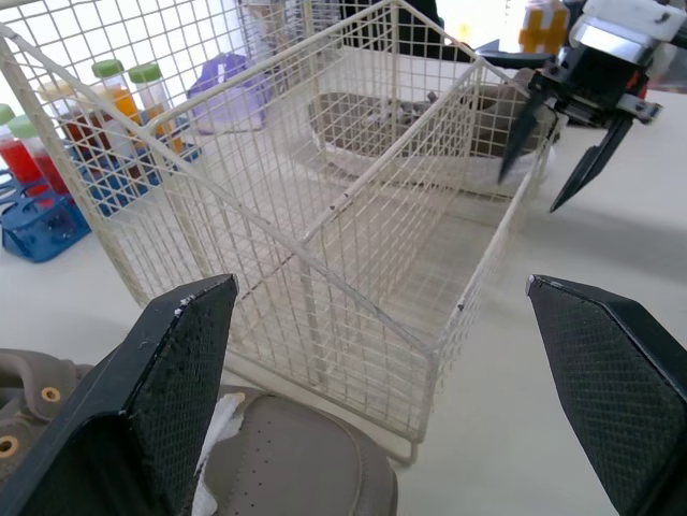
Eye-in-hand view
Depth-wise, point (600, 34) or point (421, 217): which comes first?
point (600, 34)
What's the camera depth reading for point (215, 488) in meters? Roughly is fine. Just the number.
0.19
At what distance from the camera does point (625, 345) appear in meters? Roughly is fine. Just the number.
0.07
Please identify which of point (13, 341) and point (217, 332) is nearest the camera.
point (217, 332)
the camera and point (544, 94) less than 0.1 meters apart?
No.
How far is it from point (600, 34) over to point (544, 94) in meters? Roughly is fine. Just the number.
0.04
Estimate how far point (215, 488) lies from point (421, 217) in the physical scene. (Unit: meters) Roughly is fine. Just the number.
0.28
